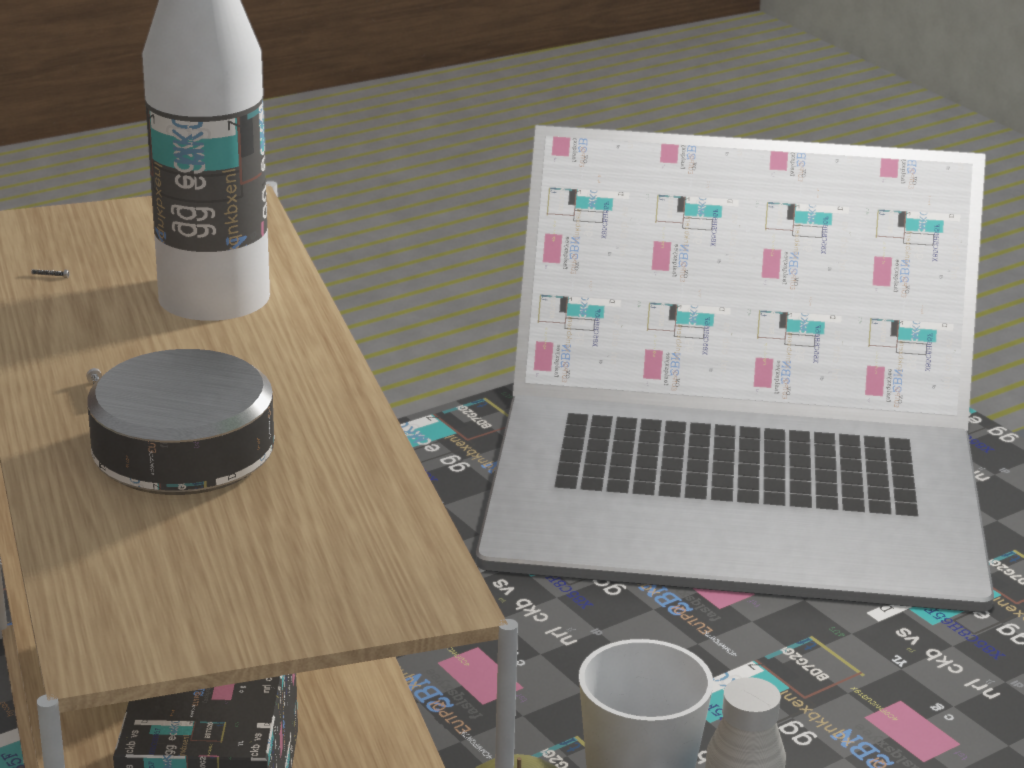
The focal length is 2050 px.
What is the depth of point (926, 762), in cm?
124.9
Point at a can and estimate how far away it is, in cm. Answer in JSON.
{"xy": [181, 421], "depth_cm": 92.2}
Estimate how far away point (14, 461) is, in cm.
95.6
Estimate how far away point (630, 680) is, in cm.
118.2
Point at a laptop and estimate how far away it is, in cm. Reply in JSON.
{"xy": [745, 370], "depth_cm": 160.7}
